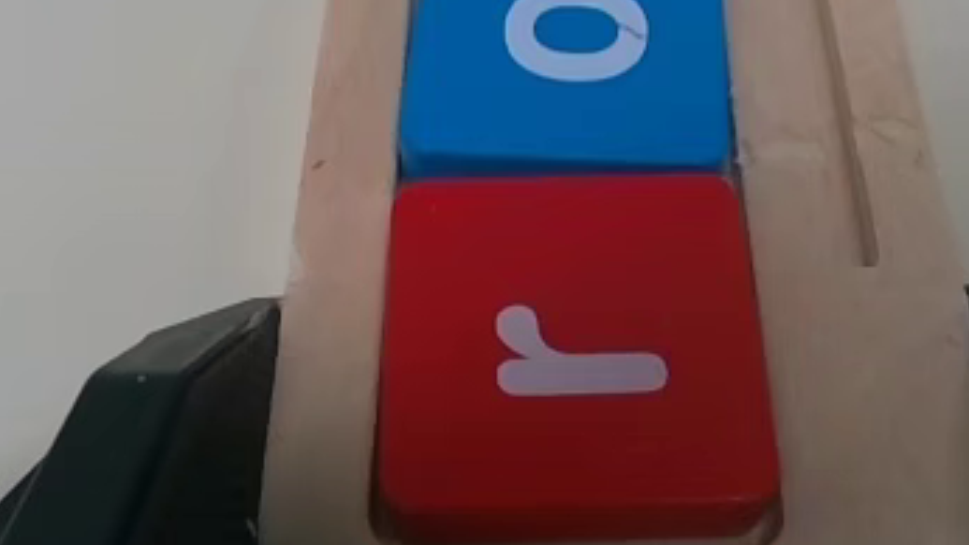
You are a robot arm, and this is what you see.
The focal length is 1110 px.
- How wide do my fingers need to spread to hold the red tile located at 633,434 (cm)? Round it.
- 3 cm
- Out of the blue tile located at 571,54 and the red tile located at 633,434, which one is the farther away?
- the blue tile
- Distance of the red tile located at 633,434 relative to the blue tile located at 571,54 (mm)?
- 38 mm
